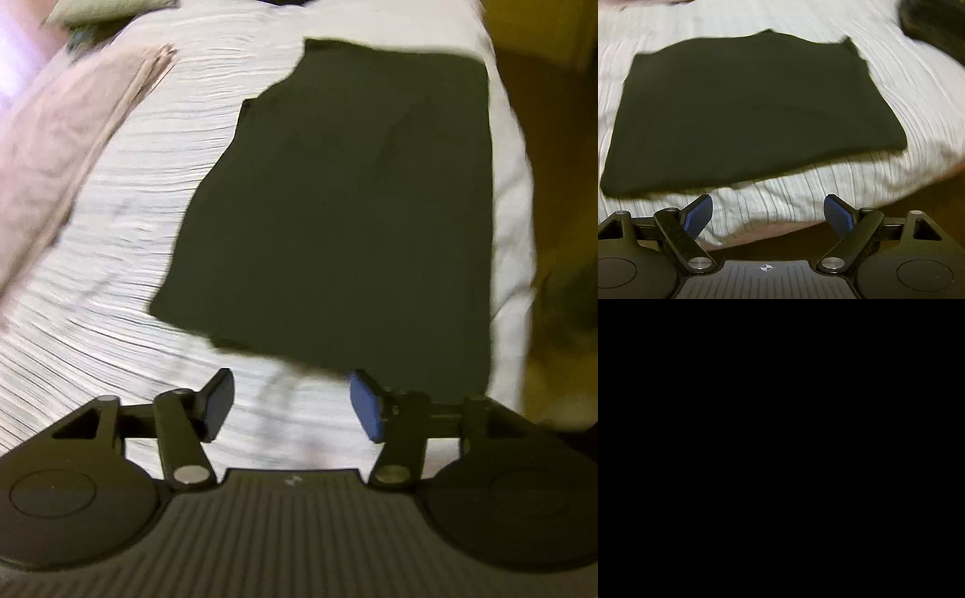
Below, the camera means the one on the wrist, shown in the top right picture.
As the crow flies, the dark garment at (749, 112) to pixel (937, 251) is 323 mm.
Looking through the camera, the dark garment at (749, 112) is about 350 mm away.
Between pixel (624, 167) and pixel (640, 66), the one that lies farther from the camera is pixel (640, 66).
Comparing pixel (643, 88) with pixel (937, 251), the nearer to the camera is pixel (937, 251).
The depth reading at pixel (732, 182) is 292 mm.
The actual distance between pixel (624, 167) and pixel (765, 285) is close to 305 mm.
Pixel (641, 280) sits 44 mm from the camera.
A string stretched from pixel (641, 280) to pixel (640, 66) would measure 432 mm.
